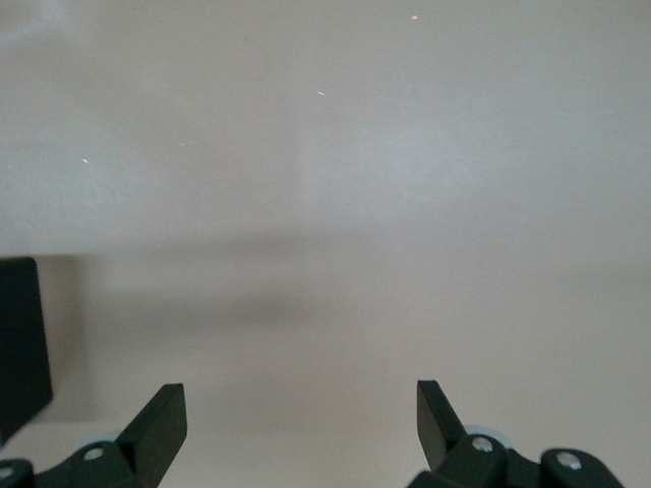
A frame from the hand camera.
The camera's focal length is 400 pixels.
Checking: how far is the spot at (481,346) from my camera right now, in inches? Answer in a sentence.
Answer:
The camera is 21.6 in from the spot at (481,346).
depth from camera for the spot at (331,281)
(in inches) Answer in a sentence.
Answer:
The depth is 21.4 in.
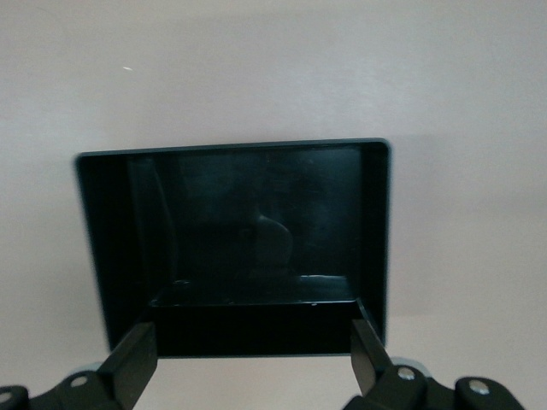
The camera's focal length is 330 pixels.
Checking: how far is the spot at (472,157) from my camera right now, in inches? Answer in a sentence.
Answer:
The camera is 16.4 in from the spot at (472,157).
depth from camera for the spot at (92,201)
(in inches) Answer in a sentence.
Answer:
The depth is 14.8 in.
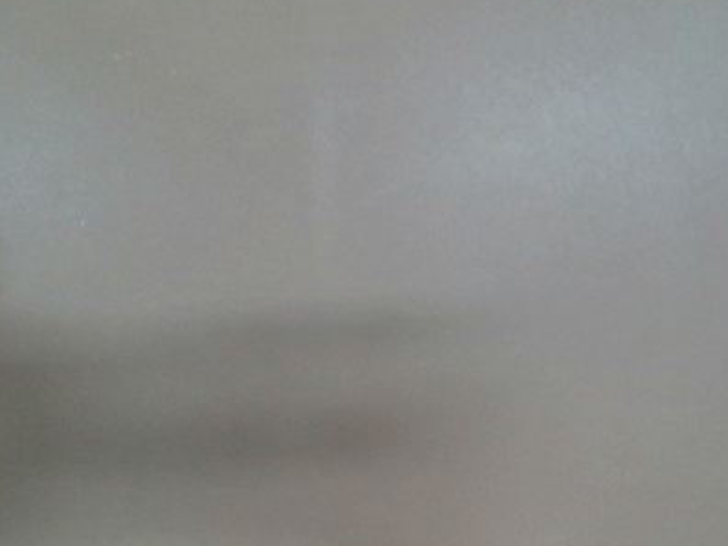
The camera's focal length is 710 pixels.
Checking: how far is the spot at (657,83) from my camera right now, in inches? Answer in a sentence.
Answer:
The camera is 22.2 in from the spot at (657,83).
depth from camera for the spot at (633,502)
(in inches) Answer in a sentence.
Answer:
The depth is 23.5 in.
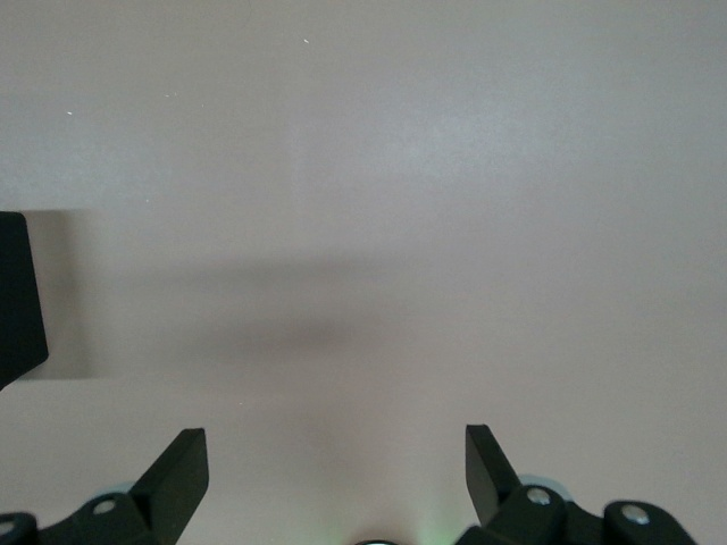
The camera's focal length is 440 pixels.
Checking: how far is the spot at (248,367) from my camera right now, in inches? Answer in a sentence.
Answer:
The camera is 25.3 in from the spot at (248,367).
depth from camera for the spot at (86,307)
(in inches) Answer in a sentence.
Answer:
The depth is 25.1 in.
